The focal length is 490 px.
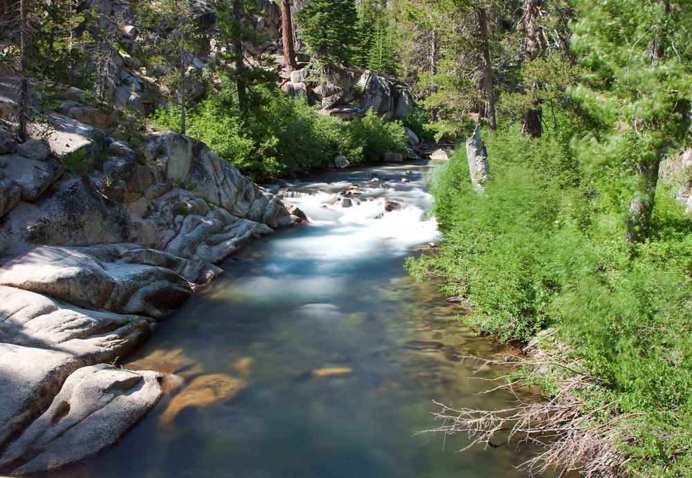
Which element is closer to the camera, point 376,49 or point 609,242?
point 609,242

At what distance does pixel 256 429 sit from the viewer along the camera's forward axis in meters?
6.81

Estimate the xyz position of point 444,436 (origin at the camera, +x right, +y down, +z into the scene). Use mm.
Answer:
(1303, 2614, 6527)

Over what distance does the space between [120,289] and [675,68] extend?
32.0 ft

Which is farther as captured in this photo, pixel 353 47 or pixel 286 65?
pixel 353 47

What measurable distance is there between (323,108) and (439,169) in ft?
84.2

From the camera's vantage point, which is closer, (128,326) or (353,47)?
(128,326)

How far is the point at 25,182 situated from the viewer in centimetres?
1000

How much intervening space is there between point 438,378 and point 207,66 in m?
19.9

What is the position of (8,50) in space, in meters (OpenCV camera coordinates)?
(-7.92, -4.42, 11.60)

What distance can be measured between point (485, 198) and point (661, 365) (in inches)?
212

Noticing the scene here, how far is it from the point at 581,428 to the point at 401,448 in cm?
220

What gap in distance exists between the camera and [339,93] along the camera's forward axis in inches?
1510

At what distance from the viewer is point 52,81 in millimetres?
14656

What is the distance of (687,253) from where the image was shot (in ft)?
22.8

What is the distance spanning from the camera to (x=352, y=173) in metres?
27.7

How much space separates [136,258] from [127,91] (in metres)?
18.6

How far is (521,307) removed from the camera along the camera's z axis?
26.1ft

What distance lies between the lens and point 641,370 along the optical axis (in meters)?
5.18

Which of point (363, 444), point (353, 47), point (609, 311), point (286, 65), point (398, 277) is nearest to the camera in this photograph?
point (609, 311)

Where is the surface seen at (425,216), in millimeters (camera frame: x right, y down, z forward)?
(2120, -611, 13219)

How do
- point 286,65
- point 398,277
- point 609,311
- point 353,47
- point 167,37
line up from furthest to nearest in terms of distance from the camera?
point 353,47
point 286,65
point 167,37
point 398,277
point 609,311

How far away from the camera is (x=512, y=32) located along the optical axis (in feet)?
67.5
